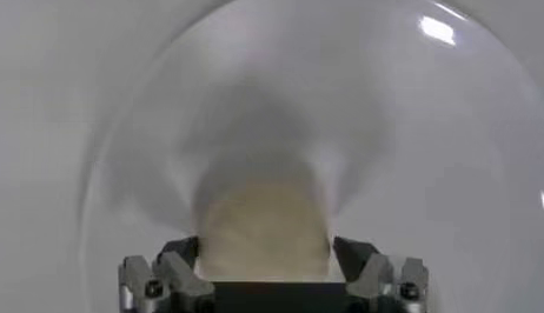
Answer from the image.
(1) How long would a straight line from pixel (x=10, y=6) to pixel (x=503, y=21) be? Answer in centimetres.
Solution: approx 32.9 centimetres
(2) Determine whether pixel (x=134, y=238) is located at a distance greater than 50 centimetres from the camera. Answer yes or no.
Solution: no
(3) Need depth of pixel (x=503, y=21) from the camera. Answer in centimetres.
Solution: Depth: 28.5 centimetres.
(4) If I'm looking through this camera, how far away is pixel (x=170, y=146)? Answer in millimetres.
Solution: Looks like 223 millimetres.
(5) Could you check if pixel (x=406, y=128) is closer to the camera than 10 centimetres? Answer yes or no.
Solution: no
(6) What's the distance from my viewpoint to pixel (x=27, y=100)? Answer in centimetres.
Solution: About 22.1 centimetres from the camera.
